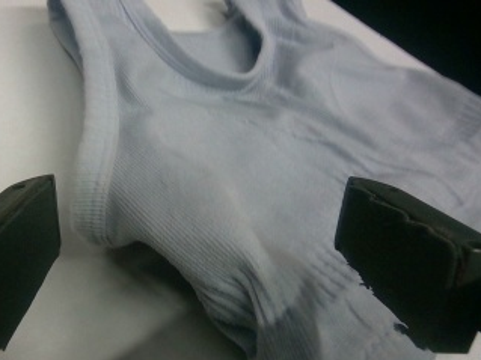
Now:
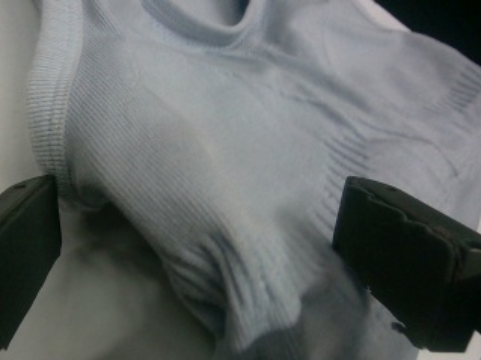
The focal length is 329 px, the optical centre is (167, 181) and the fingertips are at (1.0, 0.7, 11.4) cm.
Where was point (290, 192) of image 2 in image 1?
[307, 224]
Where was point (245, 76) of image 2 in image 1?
[259, 121]
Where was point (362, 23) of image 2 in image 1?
[367, 62]
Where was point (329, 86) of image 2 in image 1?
[337, 126]
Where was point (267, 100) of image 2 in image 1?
[281, 142]
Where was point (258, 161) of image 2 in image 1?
[278, 199]
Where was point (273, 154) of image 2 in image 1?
[290, 192]
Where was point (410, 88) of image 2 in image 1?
[417, 121]
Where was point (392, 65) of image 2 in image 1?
[398, 101]
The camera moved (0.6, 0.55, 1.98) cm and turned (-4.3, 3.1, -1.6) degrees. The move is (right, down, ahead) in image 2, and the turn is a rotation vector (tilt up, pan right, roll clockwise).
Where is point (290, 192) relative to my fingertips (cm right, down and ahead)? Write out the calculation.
In image 1: (307, 224)
Lens distortion: small, but the parallax is too slight for a reliable depth
Estimated depth ≈ 10.4 cm
Right of the camera = (x - centre x) × depth / focal length = (290 - 167) × 10.4 / 329 = 3.9 cm
Down from the camera = (y - centre y) × depth / focal length = (192 - 181) × 10.4 / 329 = 0.3 cm
From the fingertips = (right, down, depth) - fingertips = (3.9, 0.3, 10.4) - (1.0, 0.7, 11.4) = (2.9, -0.4, -1.0) cm
Between the fingers? maybe
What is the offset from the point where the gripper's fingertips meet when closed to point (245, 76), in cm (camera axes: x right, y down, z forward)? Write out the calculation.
In image 1: (259, 121)
Lens distortion: small
Corrected for the turn = (259, 121) rotated by (4.3, -3.1, 1.6) degrees = (243, 98)
Disparity in y = 98 - 76 = 22 px
Pixels from centre = 98 - 181 = -83 px
Depth = (focal length × move down - pixels from centre × move ahead) / disparity = (329 × 0.55 - (-83) × 1.98) / 22 = (180.95 - (-164.34)) / 22 = 345.29 / 22 = 15.7 cm
Right of the camera = (x - centre x) × depth / focal length = (245 - 167) × 15.7 / 329 = 3.7 cm
Down from the camera = (y - centre y) × depth / focal length = (76 - 181) × 15.7 / 329 = -5.0 cm
From the fingertips = (right, down, depth) - fingertips = (3.7, -5.0, 15.7) - (1.0, 0.7, 11.4) = (2.7, -5.7, 4.3) cm
Between the fingers? no
